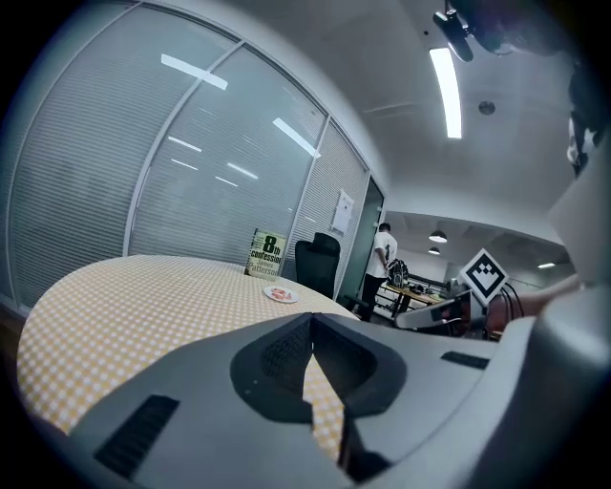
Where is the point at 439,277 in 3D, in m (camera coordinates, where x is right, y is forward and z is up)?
(3.294, 2.772, -0.840)

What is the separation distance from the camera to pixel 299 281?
1127 mm

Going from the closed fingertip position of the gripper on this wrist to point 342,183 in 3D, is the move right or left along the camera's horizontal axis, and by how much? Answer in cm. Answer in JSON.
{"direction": "right", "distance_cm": 41.4}

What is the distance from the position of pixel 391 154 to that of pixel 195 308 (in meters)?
3.854

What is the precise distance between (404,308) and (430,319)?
2.334 m

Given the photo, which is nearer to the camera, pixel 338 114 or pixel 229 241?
pixel 229 241

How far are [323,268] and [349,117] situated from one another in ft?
6.379

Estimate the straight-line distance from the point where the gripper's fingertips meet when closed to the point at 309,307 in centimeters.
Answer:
49.3

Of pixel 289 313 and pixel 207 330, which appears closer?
pixel 207 330

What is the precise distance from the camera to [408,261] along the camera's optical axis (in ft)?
10.929

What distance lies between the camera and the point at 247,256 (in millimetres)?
1001

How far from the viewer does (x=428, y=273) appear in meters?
2.913

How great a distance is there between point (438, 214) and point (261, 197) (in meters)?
2.878

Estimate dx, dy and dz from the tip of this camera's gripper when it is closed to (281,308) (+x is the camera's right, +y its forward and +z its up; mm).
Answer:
(-99, 369, -178)

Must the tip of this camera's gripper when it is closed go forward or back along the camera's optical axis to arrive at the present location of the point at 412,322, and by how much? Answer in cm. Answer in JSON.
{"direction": "forward", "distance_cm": 6.9}

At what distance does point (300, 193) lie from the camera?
1.226 m

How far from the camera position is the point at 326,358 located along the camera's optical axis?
86mm

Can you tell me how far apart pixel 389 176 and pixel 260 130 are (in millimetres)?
2895

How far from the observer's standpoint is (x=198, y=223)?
73.7 centimetres

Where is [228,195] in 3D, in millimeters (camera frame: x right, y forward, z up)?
(-502, 830, 311)

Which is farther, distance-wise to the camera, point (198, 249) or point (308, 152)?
point (308, 152)

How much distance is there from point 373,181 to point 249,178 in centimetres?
216.3

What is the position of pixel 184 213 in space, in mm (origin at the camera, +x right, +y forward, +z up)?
(-704, 672, 175)

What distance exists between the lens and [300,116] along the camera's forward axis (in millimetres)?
1036

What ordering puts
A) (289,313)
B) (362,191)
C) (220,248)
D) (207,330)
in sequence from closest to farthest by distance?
(207,330) < (289,313) < (220,248) < (362,191)

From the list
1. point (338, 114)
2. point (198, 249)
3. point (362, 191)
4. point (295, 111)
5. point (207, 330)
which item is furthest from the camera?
point (362, 191)

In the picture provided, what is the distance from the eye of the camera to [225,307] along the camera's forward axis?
1.229 ft
